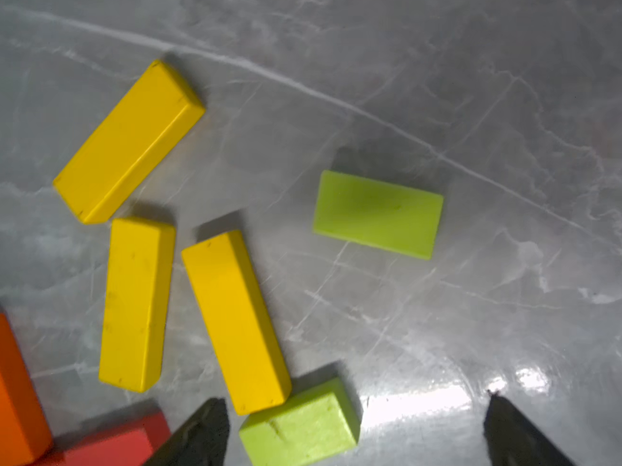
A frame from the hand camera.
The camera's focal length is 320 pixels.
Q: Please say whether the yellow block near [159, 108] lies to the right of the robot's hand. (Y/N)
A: N
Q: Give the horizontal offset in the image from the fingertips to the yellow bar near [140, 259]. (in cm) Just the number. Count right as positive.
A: -11.7
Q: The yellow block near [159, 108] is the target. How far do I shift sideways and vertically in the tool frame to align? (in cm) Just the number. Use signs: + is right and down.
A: [-10.1, -6.7]
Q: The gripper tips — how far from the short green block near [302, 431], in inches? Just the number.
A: 3.8
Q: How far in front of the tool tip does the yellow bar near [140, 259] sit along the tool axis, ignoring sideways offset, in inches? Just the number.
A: 3.6
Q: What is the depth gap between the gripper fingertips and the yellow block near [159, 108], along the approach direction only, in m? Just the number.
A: 0.117
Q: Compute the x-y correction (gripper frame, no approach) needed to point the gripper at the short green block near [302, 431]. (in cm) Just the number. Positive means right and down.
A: [-2.4, 7.9]
